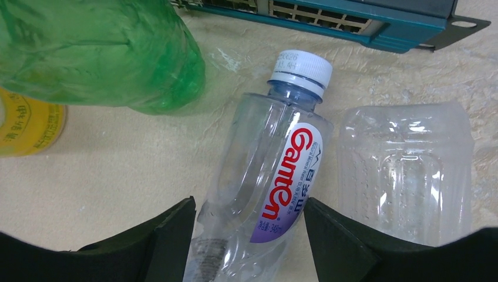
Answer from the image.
Under the convention that brightness falls off with distance from the lens in a depth image, which object shows up more brightly, the green bottle at column 94, row 52 or the yellow bottle at column 32, row 117? Return JSON. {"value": "the green bottle"}
If the gripper traveled in a straight line from the camera to each object, which trip would be shorter, the yellow bottle at column 32, row 117 or the green bottle at column 94, row 52? Return JSON. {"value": "the green bottle"}
Should a hand pushing the green bottle at column 94, row 52 toward the gripper rest on its right side, camera's view? Return JSON. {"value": "no"}
Suppose the image is mirrored so that its top and bottom trade places. Is the green bottle at column 94, row 52 then on the right or left side? Return JSON. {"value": "left"}
